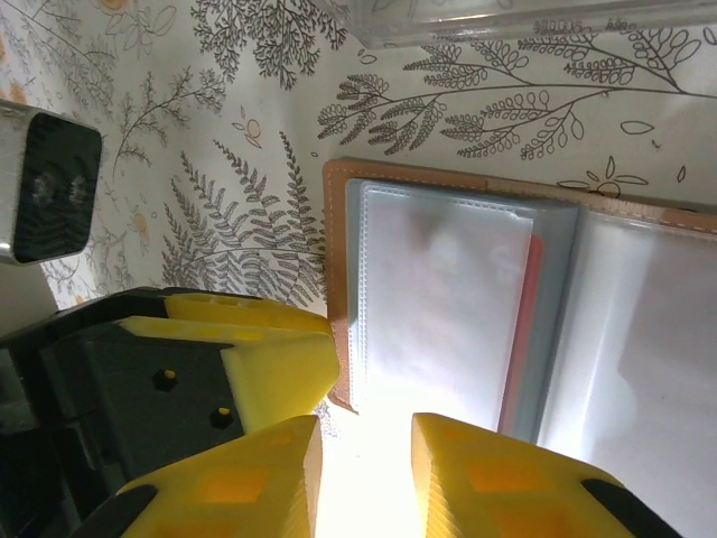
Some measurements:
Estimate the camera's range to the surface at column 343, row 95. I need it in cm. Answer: 14.6 centimeters
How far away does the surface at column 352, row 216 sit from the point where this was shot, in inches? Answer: 5.7 inches
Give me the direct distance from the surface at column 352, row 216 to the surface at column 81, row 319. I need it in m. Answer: 0.093 meters
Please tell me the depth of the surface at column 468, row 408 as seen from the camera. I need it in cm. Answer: 13.5 centimeters
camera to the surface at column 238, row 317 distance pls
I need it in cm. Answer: 16.1 centimeters
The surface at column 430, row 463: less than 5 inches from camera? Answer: Yes
